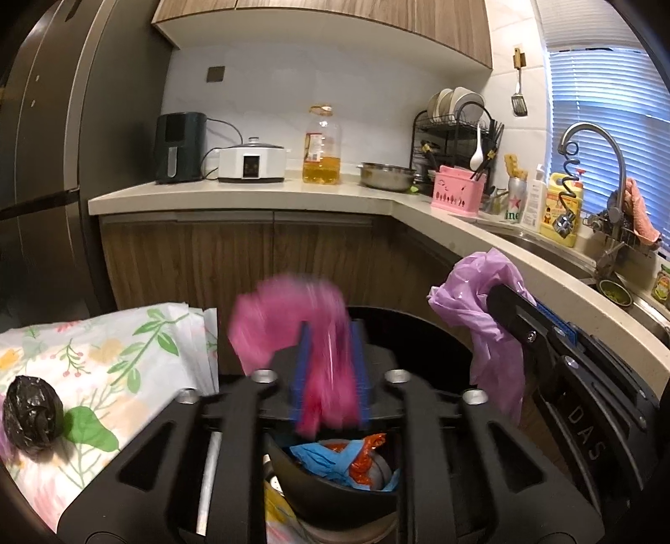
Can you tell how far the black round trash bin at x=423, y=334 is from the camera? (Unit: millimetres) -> 285 millimetres
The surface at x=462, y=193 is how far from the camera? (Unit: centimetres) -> 64.4 centimetres
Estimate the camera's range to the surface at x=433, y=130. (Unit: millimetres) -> 1080 millimetres
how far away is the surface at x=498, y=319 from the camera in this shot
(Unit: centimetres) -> 10.8 centimetres
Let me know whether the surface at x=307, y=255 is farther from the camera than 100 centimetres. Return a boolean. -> false
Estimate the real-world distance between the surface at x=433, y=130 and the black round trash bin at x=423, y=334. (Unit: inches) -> 46.2 inches
